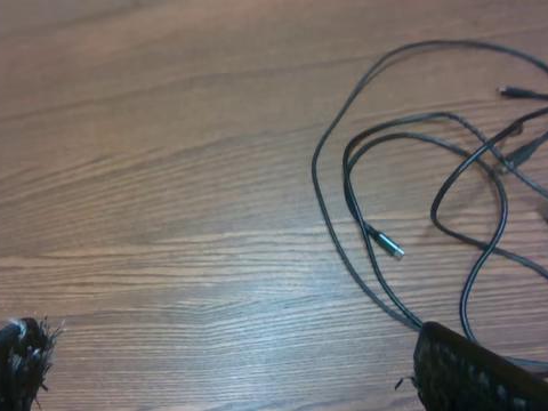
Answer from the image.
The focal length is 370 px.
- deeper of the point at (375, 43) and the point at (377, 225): The point at (375, 43).
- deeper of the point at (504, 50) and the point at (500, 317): The point at (504, 50).
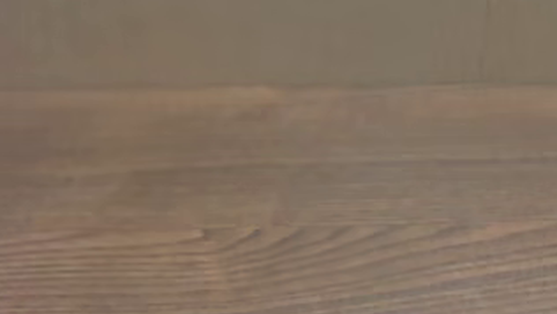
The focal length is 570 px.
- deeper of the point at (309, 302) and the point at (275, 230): The point at (275, 230).
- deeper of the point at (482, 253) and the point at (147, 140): The point at (147, 140).
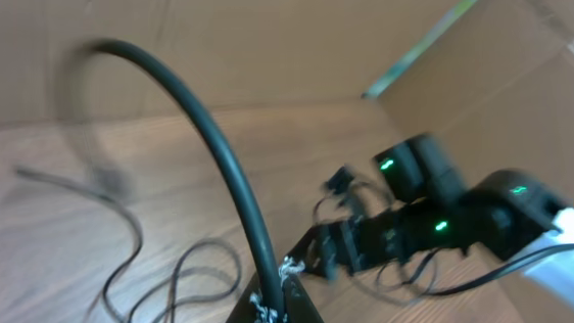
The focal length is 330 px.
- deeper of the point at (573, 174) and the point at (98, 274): The point at (573, 174).
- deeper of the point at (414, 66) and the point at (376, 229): The point at (414, 66).
